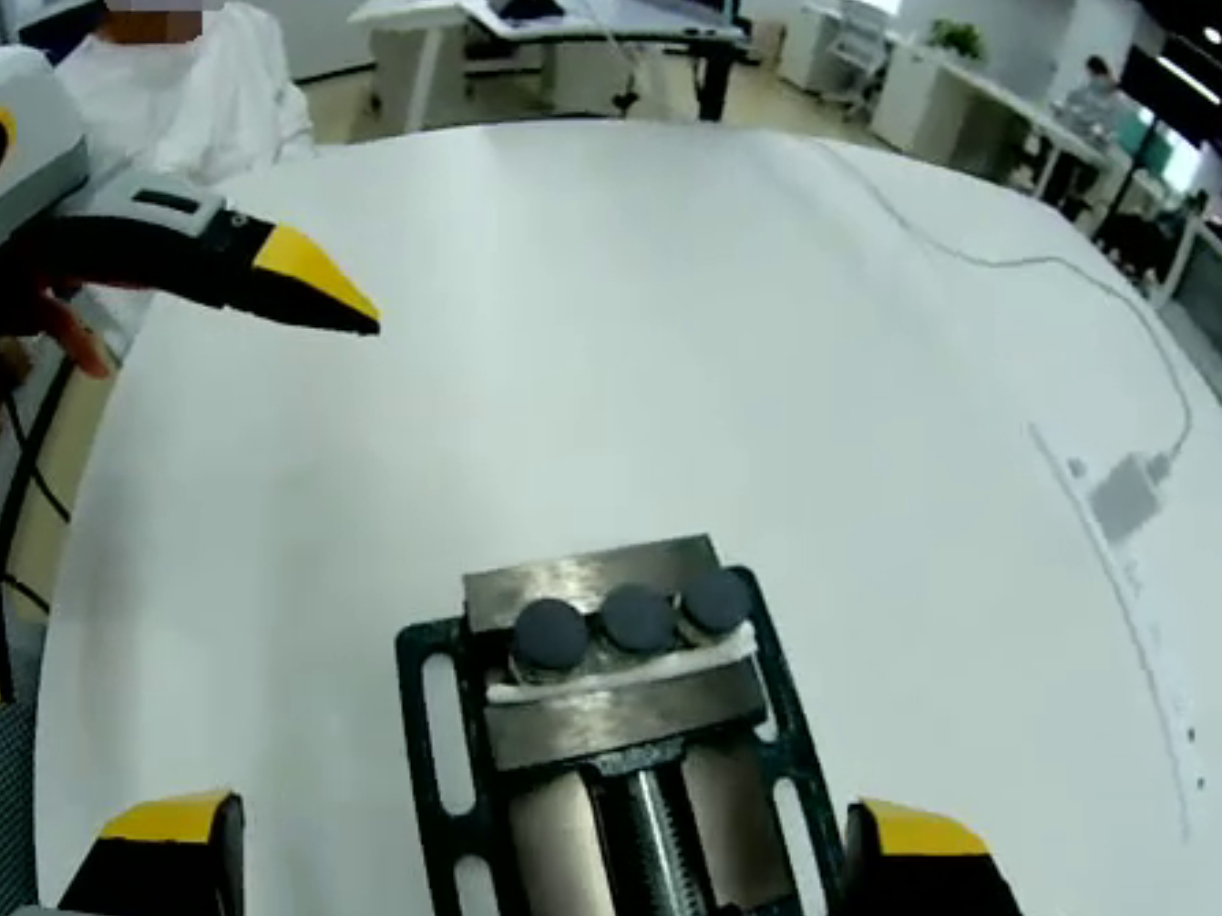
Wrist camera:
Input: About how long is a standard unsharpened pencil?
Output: A standard unsharpened pencil is about 19 centimetres long.
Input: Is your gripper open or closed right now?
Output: Open
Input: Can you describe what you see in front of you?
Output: A metal vise holding three dark-capped vials sits on a white table, with another black and yellow gripper at the left and an office in the background.
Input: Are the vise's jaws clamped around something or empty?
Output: Clamped around something
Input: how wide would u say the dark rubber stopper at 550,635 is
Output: 1.9 cm or so.
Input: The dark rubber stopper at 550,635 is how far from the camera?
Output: It's roughly 13.9 cm from the lens.
